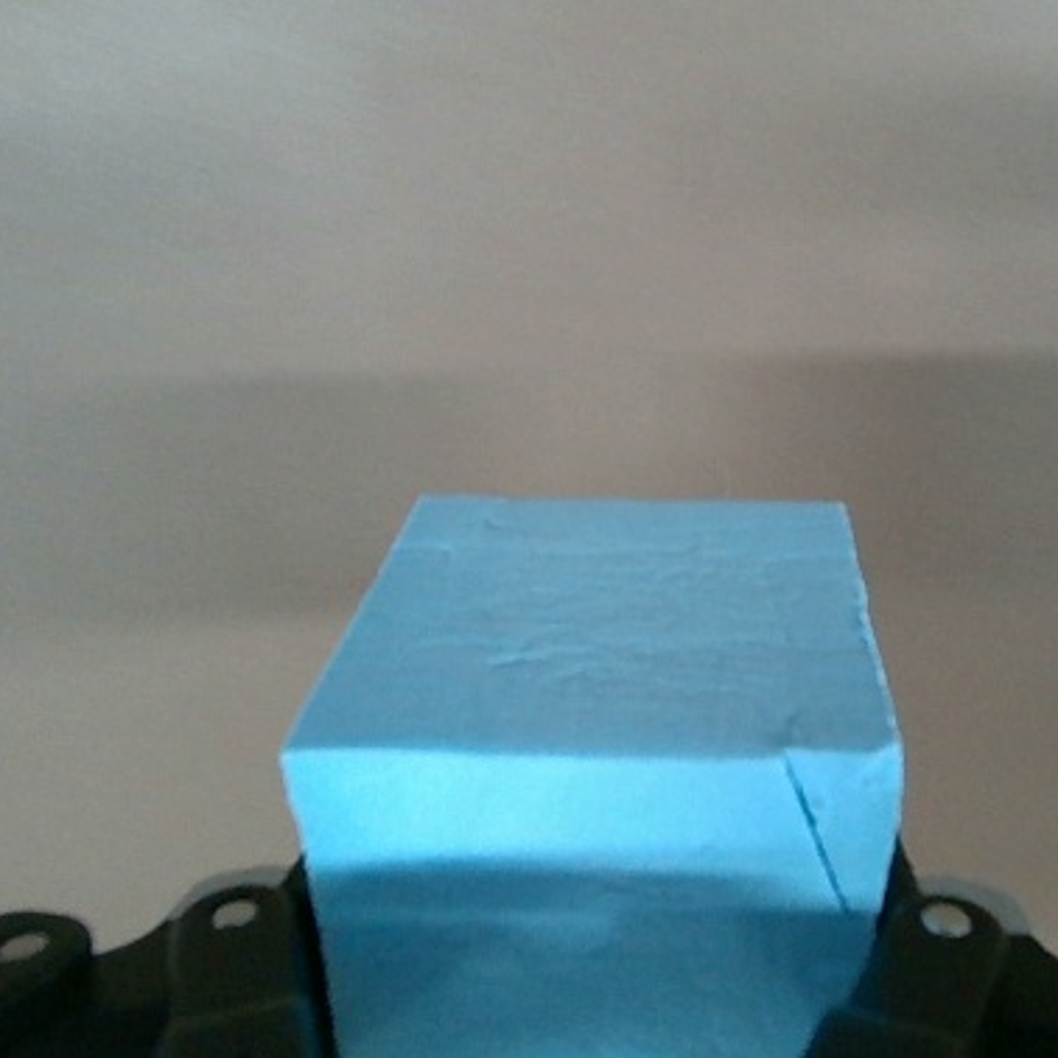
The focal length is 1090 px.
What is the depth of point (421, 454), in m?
0.295
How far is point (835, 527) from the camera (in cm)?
15.7
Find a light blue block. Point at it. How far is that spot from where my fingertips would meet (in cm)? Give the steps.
Where the fingertips would meet: pixel (620, 856), depth ≈ 16.4 cm
Light blue block: pixel (597, 762), depth ≈ 11.1 cm
Ahead = object depth - fingertip depth = 11.1 - 16.4 = -5.3 cm
Right of the fingertips ≈ 0.1 cm
Down from the fingertips ≈ -3.0 cm
Straight-line distance = √(ahead² + right² + down²) = √((-5.3)² + 0.1² + (-3.0)²) = 6.1 cm
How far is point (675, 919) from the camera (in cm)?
11.8
